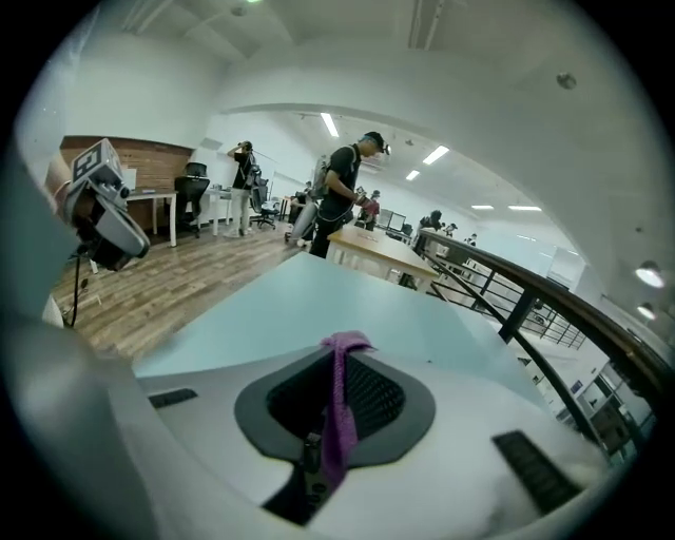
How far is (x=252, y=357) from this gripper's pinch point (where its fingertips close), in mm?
153

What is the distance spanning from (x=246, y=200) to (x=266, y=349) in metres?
3.213

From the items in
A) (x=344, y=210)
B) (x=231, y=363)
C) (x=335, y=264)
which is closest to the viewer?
(x=231, y=363)

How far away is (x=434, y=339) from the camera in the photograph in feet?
1.083

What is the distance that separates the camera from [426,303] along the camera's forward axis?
0.500 meters

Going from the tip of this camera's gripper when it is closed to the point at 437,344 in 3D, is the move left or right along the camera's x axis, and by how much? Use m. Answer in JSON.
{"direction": "right", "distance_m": 0.235}

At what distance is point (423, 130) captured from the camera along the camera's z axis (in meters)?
1.370

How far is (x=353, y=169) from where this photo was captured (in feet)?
4.042

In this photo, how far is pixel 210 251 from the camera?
1884 mm

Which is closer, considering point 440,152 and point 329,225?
point 329,225

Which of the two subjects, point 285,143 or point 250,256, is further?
point 285,143

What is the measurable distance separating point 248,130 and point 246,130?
0.057 metres

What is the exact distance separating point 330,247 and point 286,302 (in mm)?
805

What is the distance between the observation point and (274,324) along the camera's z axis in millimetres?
252

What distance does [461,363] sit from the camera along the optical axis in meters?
0.266

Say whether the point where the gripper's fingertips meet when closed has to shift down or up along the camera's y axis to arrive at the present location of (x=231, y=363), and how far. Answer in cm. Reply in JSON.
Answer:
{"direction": "down", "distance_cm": 7.3}

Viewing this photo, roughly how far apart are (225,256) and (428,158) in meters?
4.474

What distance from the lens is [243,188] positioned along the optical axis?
2426 mm

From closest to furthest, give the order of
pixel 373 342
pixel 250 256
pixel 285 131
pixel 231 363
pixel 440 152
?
pixel 231 363
pixel 373 342
pixel 250 256
pixel 440 152
pixel 285 131

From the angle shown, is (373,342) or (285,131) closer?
(373,342)

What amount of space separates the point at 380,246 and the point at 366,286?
83.9 cm

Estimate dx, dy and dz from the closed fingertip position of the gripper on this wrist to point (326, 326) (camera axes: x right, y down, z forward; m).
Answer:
(-0.017, 0.060, 0.180)

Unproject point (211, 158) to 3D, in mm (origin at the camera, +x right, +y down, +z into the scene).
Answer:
(-2388, -2016, 2140)

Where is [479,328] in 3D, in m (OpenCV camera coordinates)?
(0.489, 0.217, 0.426)

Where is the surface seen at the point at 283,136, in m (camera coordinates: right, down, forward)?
(-1.543, -3.577, 3.514)

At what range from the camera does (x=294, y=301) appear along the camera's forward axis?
1.065 ft

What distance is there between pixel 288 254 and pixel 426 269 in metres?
2.156
